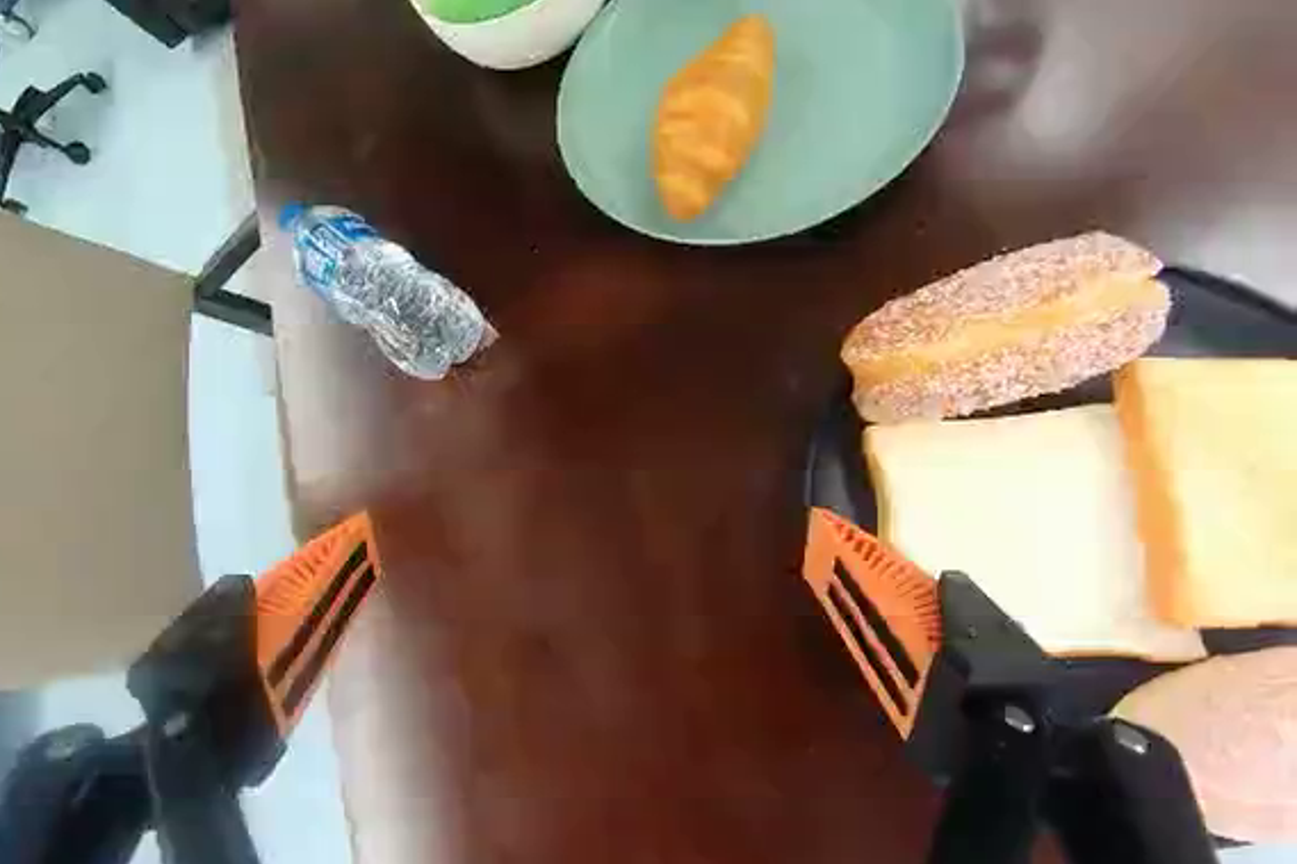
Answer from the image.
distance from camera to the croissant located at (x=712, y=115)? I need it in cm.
about 32.4 centimetres

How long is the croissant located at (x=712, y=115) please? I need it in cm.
about 13.6 centimetres

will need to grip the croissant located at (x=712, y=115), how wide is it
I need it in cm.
about 6.6 centimetres

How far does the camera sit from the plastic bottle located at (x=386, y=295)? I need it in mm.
about 341 millimetres

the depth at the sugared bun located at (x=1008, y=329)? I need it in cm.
about 22.1 centimetres

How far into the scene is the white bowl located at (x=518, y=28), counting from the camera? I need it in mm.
about 380 millimetres

